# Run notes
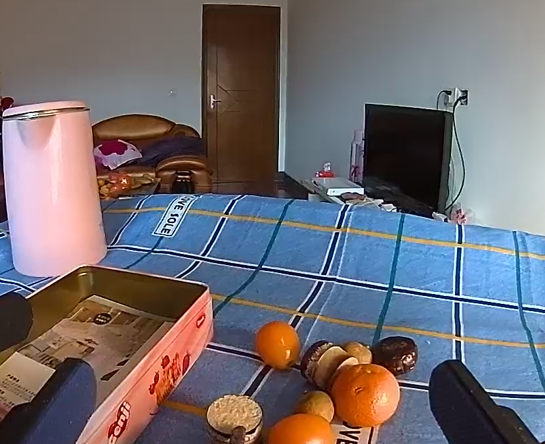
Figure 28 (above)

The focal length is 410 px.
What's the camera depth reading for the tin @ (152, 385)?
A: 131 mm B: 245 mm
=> B
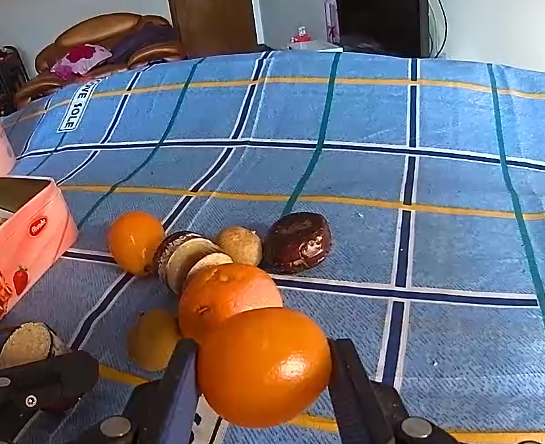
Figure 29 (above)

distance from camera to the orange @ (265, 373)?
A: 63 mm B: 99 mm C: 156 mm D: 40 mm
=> B
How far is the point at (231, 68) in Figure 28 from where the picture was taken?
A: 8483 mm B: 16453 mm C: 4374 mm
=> C
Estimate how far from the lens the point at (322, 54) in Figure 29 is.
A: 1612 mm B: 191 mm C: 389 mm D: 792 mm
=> C
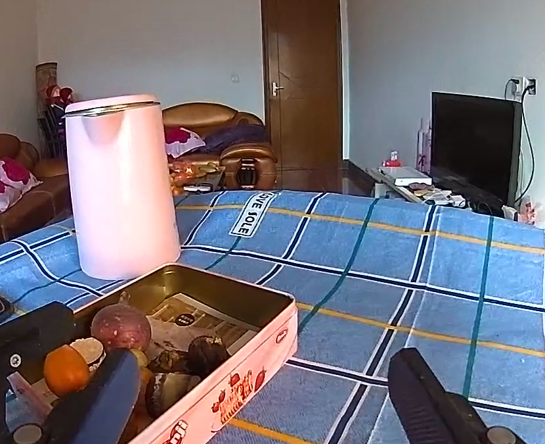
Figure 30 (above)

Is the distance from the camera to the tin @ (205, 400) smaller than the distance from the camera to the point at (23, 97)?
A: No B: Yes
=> B
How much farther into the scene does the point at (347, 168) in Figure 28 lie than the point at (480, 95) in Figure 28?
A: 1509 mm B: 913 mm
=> A
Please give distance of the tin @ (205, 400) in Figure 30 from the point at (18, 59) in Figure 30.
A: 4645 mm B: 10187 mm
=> A
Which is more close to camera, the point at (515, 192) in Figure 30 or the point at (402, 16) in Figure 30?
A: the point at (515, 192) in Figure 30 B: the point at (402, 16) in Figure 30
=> A
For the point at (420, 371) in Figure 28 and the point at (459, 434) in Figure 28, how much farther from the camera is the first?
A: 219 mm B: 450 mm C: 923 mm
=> A
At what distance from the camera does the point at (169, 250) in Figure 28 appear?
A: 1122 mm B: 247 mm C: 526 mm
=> C
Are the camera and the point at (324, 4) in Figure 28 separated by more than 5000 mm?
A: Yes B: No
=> B
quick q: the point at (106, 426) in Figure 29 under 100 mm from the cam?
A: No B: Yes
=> B
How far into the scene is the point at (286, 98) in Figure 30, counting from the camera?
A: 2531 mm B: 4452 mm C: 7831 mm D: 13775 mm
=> B
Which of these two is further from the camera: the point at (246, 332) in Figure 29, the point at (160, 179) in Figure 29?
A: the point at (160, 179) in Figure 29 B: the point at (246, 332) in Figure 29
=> A
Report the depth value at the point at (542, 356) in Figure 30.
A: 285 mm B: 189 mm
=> A
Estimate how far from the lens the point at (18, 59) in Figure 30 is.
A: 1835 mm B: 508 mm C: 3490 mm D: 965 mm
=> C
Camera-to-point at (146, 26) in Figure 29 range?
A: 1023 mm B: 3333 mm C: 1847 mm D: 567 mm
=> B
